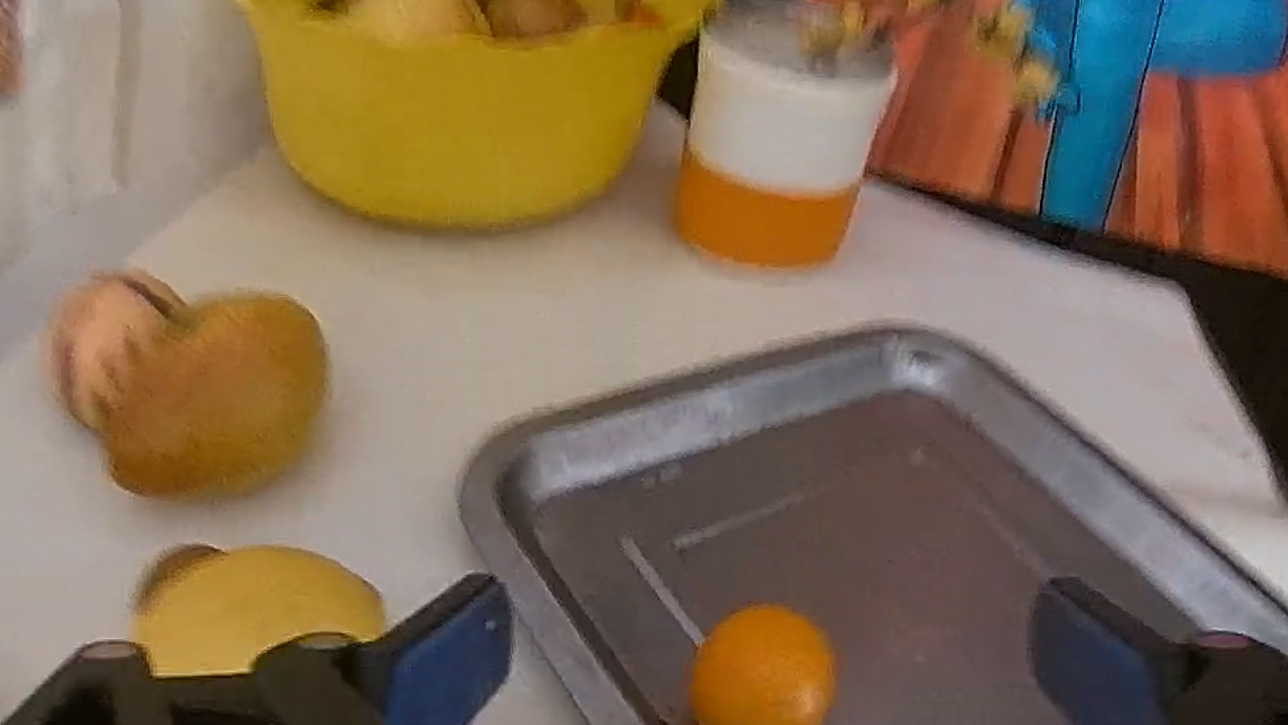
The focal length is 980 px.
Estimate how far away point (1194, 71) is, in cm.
71.0
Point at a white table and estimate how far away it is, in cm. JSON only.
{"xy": [448, 350], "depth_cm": 31.9}
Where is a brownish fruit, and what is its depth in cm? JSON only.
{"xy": [203, 396], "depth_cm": 21.7}
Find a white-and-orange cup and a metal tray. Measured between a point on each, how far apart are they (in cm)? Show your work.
White-and-orange cup: pixel (777, 178), depth ≈ 38.1 cm
Metal tray: pixel (903, 363), depth ≈ 35.2 cm
Gap across the image ≈ 8.5 cm
Depth gap = 38.1 - 35.2 = 2.9 cm
Straight-line distance = sqrt(gap across the image^2 + depth gap^2) = sqrt(8.5^2 + 2.9^2) = 9.0 cm
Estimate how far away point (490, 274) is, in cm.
36.4
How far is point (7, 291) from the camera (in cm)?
25.2
